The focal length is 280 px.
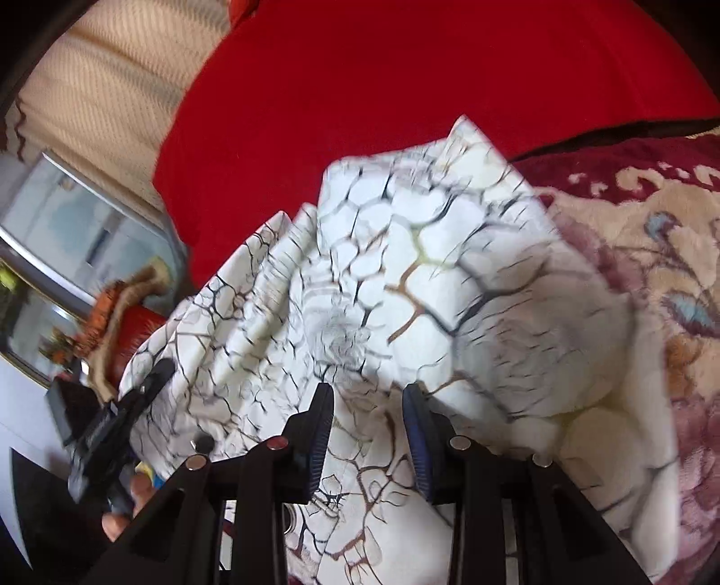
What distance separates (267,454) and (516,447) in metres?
0.090

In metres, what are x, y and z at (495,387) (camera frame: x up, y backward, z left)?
(-0.030, -0.103, -0.052)

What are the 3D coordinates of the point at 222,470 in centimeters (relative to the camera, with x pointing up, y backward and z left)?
(-4.7, -6.7, 4.4)

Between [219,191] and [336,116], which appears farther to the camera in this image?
[219,191]

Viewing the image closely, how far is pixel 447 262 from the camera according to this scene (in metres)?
0.129

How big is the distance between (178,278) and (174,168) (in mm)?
457

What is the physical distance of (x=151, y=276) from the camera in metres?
0.772

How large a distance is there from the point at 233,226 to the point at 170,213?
395 mm

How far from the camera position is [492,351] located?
0.352ft

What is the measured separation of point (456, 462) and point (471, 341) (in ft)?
0.185

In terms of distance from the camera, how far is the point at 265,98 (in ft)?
1.070

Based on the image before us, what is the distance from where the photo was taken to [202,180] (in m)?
0.499

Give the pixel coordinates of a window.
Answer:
(68,234)

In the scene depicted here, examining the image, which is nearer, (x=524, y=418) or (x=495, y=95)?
(x=524, y=418)

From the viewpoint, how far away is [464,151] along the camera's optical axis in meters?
0.161

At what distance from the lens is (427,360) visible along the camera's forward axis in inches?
4.84

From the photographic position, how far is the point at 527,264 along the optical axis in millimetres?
109
